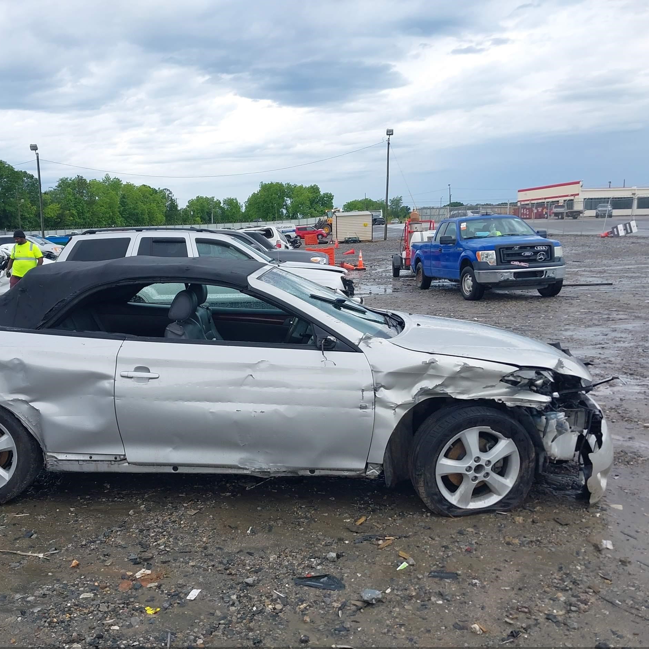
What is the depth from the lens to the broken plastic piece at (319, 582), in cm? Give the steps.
Opposite edges: (293, 579), (345, 585)
Actual size parallel to the image plane: about 27.0 cm
Size in pixels = sqrt((345 - 293)^2 + (585 - 579)^2) = 52 px
Focal length: about 700 px
Distance from the camera = focal length * actual size / size in pixels = 700 * 27.0 / 52 = 363.5 cm
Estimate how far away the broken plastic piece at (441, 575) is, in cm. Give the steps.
Opposite edges: (428, 574), (458, 576)
Actual size parallel to the image plane: about 16.2 cm
Size in pixels = sqrt((458 - 428)^2 + (576 - 574)^2) = 30 px
Distance from the camera = focal length * actual size / size in pixels = 700 * 16.2 / 30 = 378.0 cm
